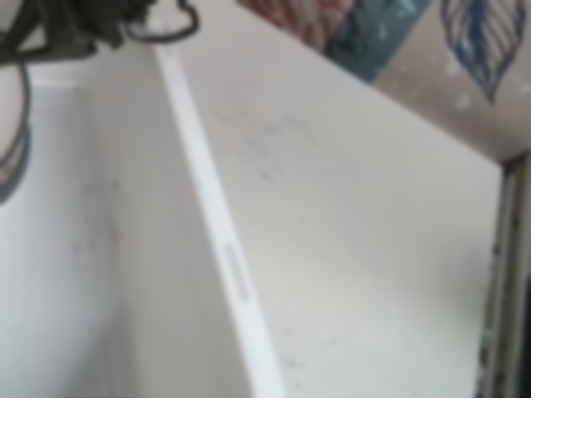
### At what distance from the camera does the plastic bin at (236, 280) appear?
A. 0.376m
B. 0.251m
A

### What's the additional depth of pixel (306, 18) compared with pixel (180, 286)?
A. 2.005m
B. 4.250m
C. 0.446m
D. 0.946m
C

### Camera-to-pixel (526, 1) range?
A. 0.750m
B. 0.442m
A

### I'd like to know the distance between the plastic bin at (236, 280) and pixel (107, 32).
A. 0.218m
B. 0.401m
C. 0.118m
A

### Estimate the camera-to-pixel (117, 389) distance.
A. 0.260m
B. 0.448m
B

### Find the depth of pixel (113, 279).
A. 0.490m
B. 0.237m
A

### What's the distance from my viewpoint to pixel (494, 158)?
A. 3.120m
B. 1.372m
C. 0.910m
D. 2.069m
C

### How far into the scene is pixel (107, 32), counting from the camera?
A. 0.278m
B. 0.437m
B

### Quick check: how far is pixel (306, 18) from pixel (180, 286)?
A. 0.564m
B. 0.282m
A

